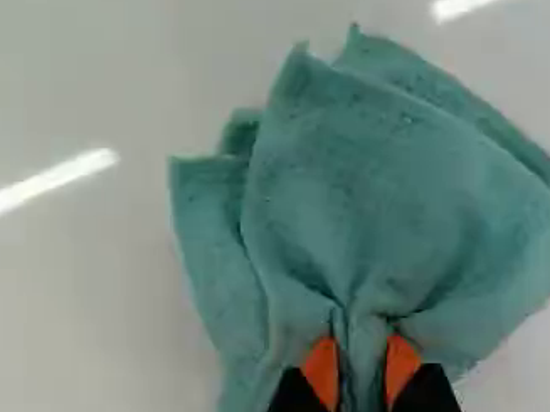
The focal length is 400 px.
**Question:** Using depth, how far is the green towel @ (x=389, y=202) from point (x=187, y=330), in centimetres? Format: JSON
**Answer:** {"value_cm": 12.6}

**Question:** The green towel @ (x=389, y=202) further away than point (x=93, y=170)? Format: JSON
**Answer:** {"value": false}

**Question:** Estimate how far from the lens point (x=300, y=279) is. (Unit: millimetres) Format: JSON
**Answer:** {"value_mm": 167}

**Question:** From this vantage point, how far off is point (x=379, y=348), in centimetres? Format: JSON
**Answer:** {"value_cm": 14.2}

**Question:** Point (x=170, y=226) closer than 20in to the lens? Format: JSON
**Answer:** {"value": true}

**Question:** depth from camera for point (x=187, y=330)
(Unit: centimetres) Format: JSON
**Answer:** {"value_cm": 21.6}

